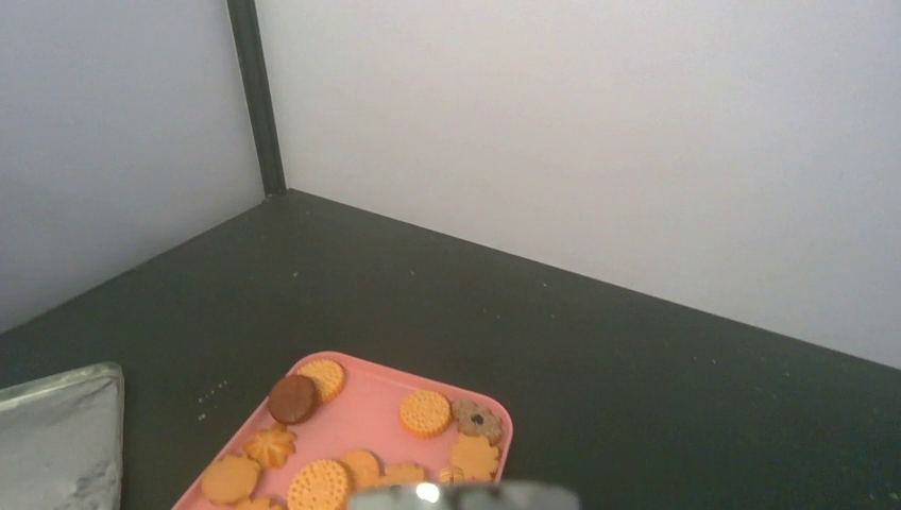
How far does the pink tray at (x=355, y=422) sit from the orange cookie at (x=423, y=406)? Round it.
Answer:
About 0.06 m apart.
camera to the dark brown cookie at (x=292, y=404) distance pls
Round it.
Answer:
Approximately 0.40 m.
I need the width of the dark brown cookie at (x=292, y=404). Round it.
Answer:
0.05 m wide.
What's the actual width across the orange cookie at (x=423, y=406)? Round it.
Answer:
0.05 m wide.
